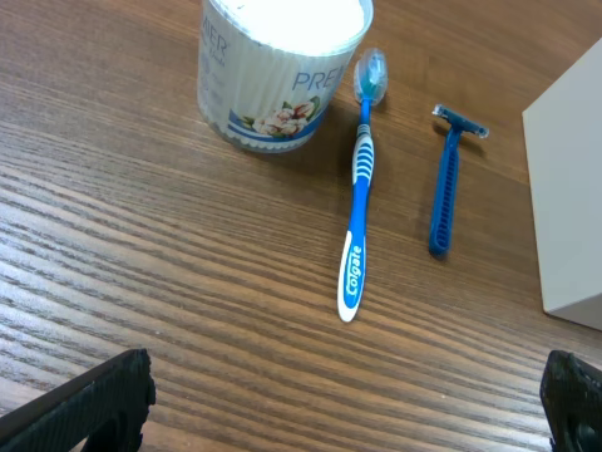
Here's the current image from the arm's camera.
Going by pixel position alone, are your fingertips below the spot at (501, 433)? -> no
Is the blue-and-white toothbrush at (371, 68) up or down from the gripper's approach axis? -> up
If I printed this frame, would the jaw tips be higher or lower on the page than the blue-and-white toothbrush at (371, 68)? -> lower
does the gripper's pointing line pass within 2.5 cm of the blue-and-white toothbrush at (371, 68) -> no
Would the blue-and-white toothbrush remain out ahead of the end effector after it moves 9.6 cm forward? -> yes
